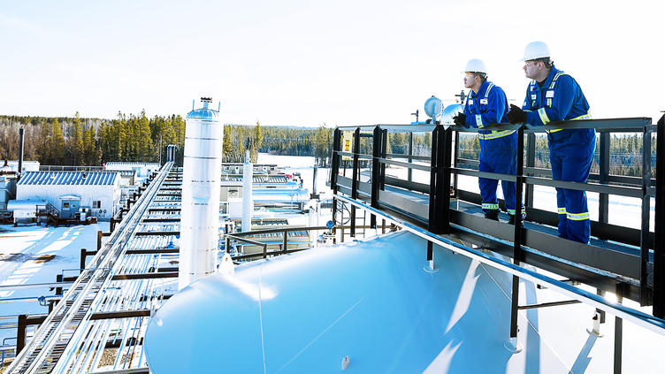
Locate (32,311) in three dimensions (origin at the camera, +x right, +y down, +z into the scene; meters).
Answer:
(-10.67, 4.43, 17.25)

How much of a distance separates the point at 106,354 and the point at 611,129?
45.6 feet

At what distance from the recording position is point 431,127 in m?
4.83

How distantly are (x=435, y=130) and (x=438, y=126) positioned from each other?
50 millimetres

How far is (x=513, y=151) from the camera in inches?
201

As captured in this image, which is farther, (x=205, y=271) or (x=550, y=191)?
(x=205, y=271)

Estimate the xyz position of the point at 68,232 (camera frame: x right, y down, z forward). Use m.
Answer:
(-19.51, 3.40, 35.88)

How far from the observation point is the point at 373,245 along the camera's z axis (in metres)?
6.14

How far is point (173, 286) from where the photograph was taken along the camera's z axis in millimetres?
18703

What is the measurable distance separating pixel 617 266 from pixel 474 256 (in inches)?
44.5

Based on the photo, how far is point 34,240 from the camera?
3241 centimetres

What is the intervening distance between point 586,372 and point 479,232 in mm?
1405

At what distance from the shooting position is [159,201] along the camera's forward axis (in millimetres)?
23531

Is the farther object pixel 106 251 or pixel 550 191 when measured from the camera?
pixel 106 251

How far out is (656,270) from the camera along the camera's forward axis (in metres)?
2.72

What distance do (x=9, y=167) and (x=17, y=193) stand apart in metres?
17.0

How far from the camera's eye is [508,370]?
12.6ft

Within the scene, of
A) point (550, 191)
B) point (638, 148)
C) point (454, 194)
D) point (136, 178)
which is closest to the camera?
point (638, 148)

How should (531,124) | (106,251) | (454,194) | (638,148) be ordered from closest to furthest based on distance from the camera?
(531,124), (638,148), (454,194), (106,251)

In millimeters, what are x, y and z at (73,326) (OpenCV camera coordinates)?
(-4899, 2646, 9195)

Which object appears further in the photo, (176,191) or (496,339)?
(176,191)

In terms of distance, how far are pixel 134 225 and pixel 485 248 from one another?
46.5ft

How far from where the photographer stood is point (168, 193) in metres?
25.0
